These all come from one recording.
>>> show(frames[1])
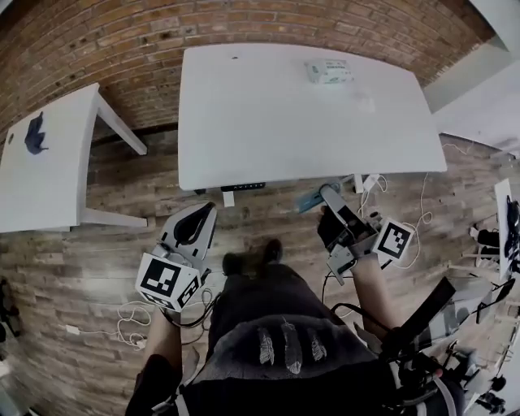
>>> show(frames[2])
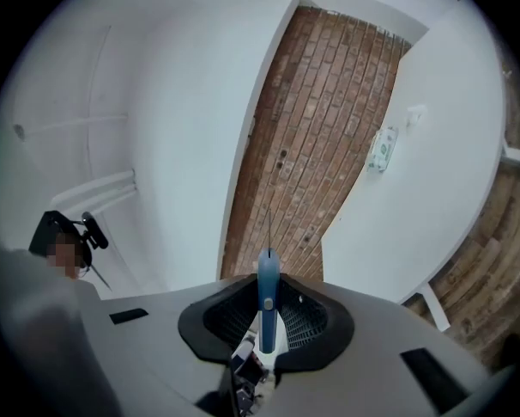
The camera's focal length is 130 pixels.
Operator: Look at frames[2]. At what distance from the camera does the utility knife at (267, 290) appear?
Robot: 10 cm
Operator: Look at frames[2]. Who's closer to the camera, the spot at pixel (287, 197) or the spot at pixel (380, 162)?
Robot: the spot at pixel (380, 162)
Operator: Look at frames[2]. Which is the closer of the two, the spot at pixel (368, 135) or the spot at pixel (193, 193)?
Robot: the spot at pixel (368, 135)
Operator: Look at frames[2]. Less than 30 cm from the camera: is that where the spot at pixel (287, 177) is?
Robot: no
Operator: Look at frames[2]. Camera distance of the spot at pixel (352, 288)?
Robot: 29 cm
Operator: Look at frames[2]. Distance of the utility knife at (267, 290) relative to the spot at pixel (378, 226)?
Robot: 40 cm
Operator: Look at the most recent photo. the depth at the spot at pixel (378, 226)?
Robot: 30 cm
